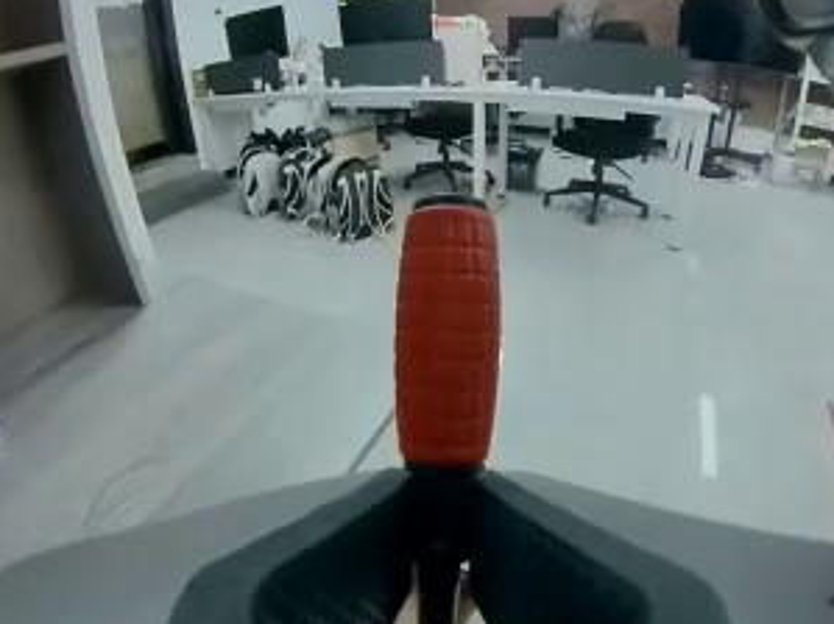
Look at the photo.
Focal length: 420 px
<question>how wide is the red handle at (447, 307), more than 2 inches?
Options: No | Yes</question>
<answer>No</answer>
